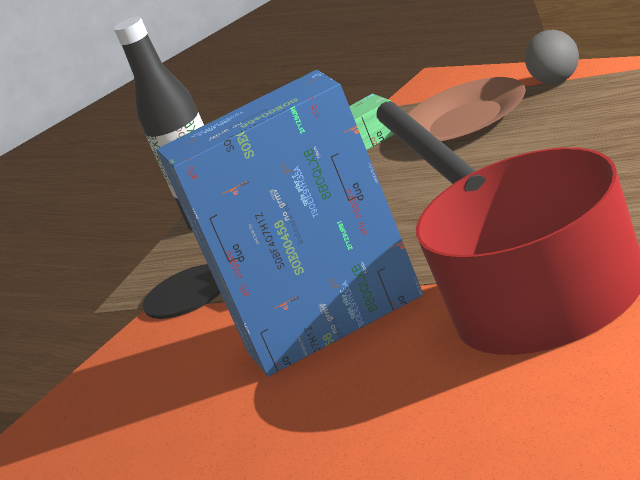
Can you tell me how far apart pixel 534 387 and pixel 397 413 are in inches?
4.47

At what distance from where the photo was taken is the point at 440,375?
141.3 centimetres

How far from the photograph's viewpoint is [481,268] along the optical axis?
136.1 cm

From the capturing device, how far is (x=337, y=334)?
1.525m

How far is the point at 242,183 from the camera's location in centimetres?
145.3

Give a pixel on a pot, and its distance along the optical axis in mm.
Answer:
(519,210), 1511 mm

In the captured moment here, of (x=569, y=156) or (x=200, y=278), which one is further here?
(x=200, y=278)

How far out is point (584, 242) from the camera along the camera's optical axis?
1.354 meters

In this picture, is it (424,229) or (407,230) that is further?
(407,230)

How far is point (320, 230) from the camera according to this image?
149.0 cm

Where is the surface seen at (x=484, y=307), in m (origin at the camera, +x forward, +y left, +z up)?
(1.384, -0.130, -0.053)

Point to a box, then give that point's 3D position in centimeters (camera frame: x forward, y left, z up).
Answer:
(292, 220), at (147.8, 2.3, 1.6)

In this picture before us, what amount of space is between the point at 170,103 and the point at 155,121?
0.024m

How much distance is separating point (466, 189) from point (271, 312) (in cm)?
19.7

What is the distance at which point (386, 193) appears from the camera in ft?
5.782

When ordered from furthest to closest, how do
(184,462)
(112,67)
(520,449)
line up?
(112,67) → (184,462) → (520,449)

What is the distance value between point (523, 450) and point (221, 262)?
32.9cm

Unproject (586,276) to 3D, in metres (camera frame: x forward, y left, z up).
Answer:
(1.364, -0.208, -0.028)

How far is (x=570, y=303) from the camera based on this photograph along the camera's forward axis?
1.367 metres
